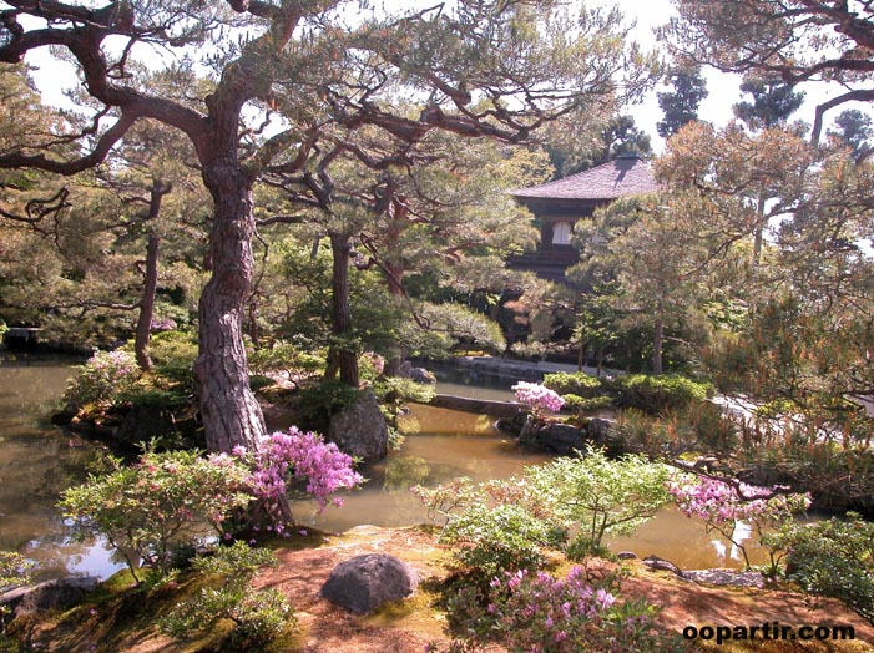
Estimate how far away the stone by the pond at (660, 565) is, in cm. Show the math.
Endpoints: (641, 561), (683, 572)
Actual span ≈ 28.8 cm
Span in the image = sqrt((683 - 641)^2 + (572 - 561)^2) = 43 px
Focal length ≈ 650 px
Distance from the camera = focal length * actual span / span in the image = 650 * 28.8 / 43 = 435.3 cm
